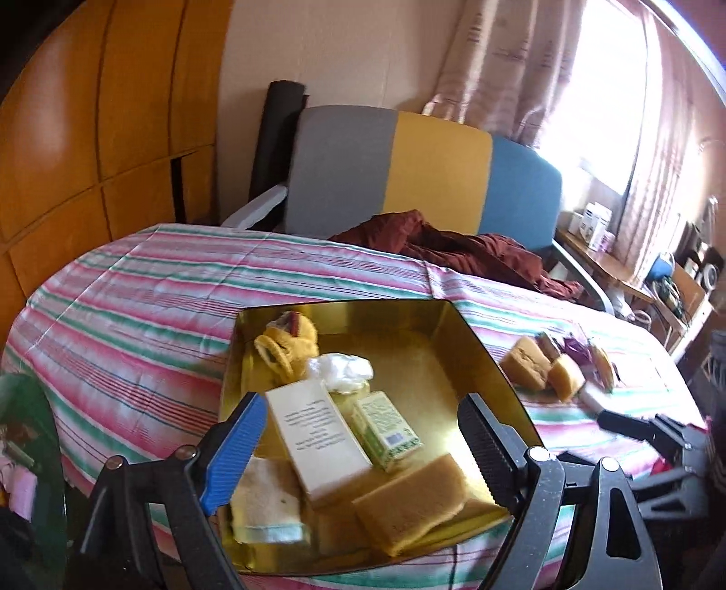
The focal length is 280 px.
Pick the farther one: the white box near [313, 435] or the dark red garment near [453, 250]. the dark red garment
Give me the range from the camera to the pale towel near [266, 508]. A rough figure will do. ~6 in
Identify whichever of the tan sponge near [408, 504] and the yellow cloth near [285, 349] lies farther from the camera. the yellow cloth
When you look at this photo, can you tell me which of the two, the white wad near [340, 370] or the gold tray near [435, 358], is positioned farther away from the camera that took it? the gold tray
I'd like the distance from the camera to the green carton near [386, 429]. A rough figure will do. ~9 in
